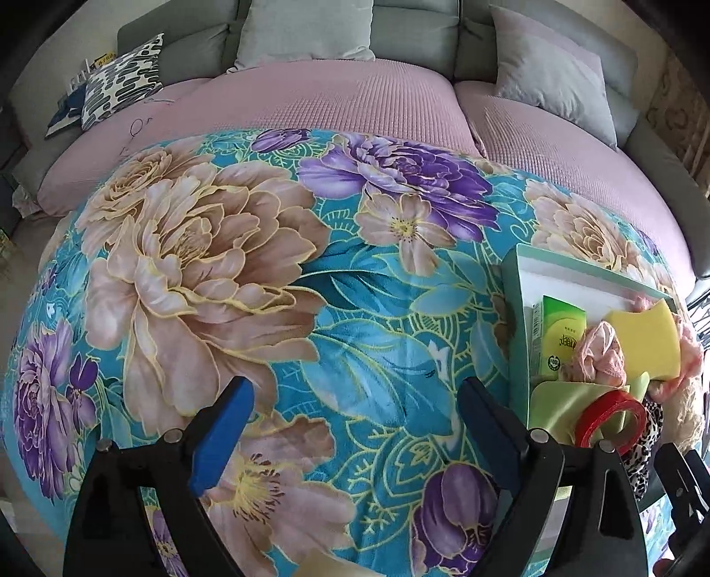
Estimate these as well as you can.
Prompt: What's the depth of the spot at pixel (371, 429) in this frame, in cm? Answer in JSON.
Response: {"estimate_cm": 14.9}

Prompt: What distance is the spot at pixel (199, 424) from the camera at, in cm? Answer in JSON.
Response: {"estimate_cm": 7.5}

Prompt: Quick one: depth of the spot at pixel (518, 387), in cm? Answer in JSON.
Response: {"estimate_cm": 14.5}

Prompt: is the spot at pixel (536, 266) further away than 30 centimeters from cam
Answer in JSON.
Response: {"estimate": false}

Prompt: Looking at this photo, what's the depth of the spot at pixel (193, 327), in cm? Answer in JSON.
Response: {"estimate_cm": 17.5}

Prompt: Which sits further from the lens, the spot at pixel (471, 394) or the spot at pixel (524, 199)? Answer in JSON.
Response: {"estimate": "spot at pixel (524, 199)"}

